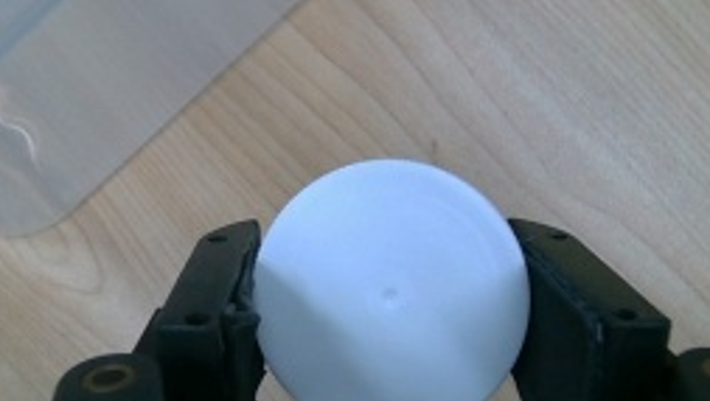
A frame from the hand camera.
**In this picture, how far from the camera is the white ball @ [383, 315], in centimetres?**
8.7 centimetres

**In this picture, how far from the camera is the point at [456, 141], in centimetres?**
18.4 centimetres

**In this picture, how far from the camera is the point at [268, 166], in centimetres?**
18.2 centimetres

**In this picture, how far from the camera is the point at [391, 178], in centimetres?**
9.0 centimetres

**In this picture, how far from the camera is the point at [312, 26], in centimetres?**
18.6 centimetres

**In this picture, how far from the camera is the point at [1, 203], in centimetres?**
17.9 centimetres

